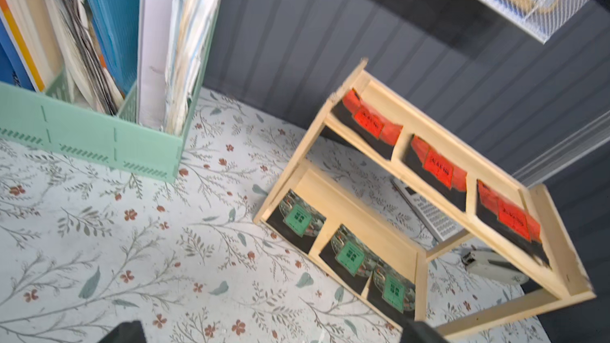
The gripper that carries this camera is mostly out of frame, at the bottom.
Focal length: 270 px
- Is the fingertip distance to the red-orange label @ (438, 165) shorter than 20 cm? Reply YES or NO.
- NO
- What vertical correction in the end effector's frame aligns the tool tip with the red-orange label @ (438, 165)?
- 4.3 cm down
